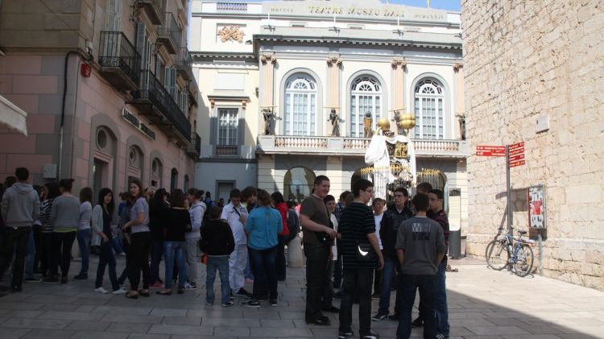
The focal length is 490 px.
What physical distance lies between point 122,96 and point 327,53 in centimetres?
1636

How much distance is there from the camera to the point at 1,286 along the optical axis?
7.27m

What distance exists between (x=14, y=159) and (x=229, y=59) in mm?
21135

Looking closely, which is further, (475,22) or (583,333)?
(475,22)

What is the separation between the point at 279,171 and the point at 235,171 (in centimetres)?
377

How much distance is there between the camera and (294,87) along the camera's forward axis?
93.0ft

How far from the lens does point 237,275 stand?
7.75 meters

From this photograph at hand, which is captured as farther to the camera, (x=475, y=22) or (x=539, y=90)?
(x=475, y=22)

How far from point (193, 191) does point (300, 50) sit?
2093 centimetres

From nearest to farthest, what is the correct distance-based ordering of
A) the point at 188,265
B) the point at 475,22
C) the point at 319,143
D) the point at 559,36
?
the point at 188,265
the point at 559,36
the point at 475,22
the point at 319,143

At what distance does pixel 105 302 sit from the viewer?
682 cm

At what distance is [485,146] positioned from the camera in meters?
11.7

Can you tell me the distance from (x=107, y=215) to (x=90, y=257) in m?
4.85

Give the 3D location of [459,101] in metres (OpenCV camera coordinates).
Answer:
(9.36, -4.07, 28.92)

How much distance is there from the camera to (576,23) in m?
9.67

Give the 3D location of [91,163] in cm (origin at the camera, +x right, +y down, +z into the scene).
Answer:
(-517, -16, 1194)

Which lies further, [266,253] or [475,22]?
[475,22]

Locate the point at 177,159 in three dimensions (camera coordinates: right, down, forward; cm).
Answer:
(-607, -51, 2375)

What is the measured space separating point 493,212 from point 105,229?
9433 millimetres

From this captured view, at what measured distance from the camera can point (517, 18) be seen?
38.4ft

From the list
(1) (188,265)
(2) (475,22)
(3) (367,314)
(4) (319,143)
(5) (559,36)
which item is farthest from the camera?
(4) (319,143)

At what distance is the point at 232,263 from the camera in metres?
7.75

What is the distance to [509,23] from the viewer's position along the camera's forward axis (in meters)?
12.0
